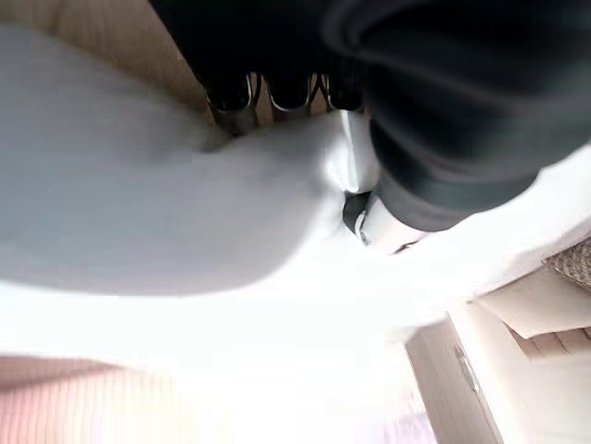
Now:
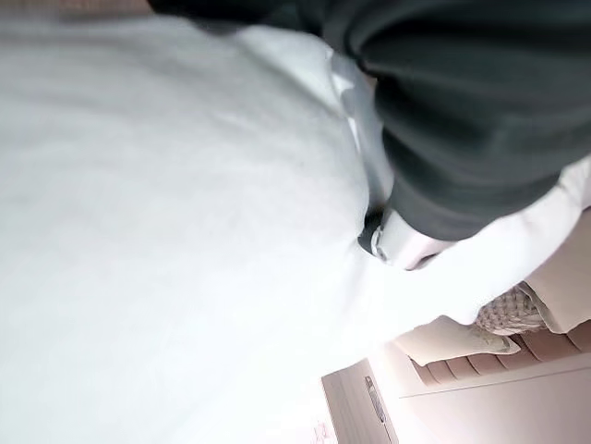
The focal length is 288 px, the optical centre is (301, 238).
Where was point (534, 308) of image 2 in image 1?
out of view
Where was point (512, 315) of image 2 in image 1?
out of view
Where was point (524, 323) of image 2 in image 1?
out of view
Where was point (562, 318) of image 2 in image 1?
out of view
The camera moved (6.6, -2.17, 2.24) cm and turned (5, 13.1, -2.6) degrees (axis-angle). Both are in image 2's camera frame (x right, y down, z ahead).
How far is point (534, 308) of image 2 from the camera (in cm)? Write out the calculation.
Match in image 1: out of view, so can't triangulate
Estimated depth ≈ 97.1 cm
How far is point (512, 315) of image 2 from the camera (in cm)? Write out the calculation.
Match in image 1: out of view, so can't triangulate
Estimated depth ≈ 99.7 cm
